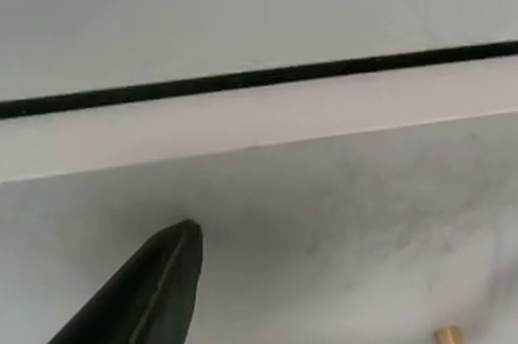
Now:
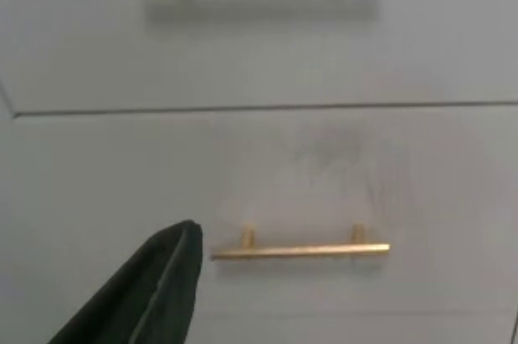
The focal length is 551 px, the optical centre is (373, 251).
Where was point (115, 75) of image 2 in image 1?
out of view
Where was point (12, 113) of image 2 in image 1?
out of view
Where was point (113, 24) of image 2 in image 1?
out of view
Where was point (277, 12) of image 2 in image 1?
out of view
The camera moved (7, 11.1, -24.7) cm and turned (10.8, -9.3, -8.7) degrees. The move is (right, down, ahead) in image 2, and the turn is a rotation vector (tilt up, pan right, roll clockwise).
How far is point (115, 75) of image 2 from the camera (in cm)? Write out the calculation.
Same point in image 1: out of view, so can't triangulate
Estimated depth ≈ 39.2 cm
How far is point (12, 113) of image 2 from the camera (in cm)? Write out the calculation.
Same point in image 1: out of view, so can't triangulate
Estimated depth ≈ 41.3 cm
